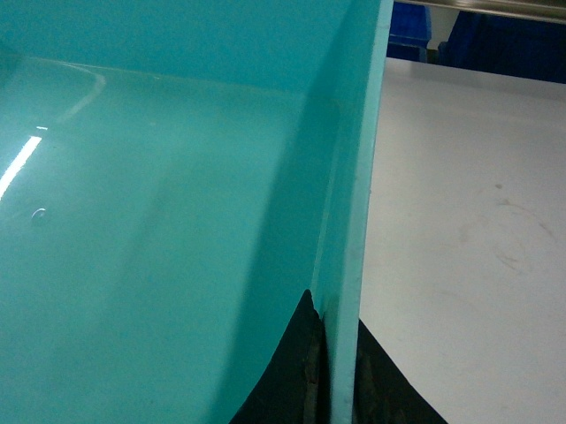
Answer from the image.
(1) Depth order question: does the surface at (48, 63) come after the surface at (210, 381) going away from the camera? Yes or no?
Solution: Yes
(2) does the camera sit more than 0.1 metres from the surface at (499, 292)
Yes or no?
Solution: Yes
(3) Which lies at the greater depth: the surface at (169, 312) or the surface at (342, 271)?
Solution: surface at (169, 312)
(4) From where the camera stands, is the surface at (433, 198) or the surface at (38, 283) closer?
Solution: surface at (38, 283)
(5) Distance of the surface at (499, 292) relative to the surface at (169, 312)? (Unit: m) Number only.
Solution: 0.236
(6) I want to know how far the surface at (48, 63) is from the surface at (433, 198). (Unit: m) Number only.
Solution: 0.305
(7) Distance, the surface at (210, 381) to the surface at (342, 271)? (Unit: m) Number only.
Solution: 0.105
